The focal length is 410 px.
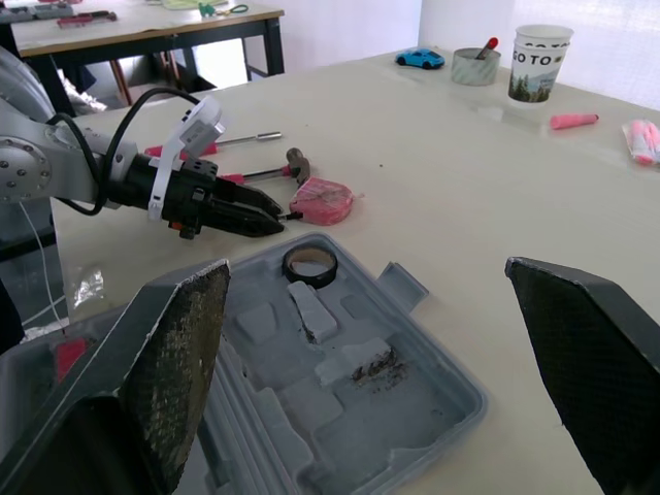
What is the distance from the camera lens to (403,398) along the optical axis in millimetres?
236

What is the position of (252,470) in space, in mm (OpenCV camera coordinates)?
(-40, 113, 202)

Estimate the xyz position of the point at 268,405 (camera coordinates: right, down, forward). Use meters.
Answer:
(-0.035, 0.089, 0.225)

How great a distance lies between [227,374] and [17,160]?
21.3 cm

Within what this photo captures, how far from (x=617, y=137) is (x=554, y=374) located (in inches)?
22.81

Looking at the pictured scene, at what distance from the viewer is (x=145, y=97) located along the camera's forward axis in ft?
1.14

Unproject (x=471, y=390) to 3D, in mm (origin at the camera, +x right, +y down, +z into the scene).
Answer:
(82, 84, 233)

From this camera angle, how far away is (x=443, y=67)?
801 mm

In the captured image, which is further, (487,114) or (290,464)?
(487,114)

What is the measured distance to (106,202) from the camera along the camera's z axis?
340mm

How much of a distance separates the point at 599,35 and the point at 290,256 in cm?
63.9

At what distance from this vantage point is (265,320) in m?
0.29

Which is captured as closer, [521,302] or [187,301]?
[187,301]

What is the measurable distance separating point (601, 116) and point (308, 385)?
0.60 metres

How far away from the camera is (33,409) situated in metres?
0.23

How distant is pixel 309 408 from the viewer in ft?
0.76

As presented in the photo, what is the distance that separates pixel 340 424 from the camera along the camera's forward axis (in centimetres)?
22.5

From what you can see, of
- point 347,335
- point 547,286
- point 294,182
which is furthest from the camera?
point 294,182

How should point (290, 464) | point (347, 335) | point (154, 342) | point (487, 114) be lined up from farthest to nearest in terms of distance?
point (487, 114) → point (347, 335) → point (290, 464) → point (154, 342)

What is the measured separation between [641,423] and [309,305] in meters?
0.24

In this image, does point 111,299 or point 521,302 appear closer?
point 521,302

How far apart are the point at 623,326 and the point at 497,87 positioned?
0.74 metres

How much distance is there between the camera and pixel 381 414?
23.0 cm
